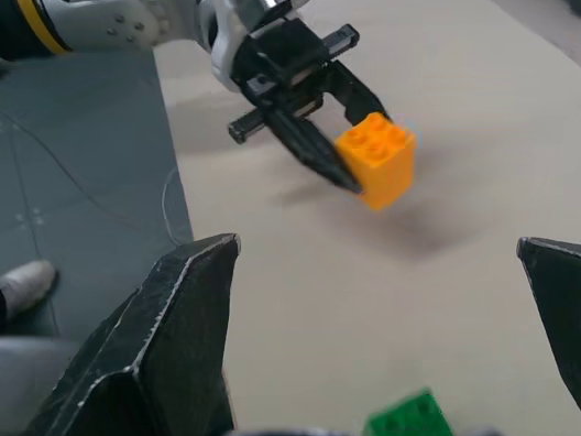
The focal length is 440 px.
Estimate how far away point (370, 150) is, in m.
0.24
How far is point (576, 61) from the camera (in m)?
0.43
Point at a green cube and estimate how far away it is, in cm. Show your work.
Location: (409, 426)
Endpoints: (364, 427), (448, 427)
Span in the image = 448 - 364 = 84 px
Real span ≈ 3.7 cm
Depth = focal length * real span / span in the image = 440 * 3.7 / 84 = 19.4 cm
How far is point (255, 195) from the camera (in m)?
0.30
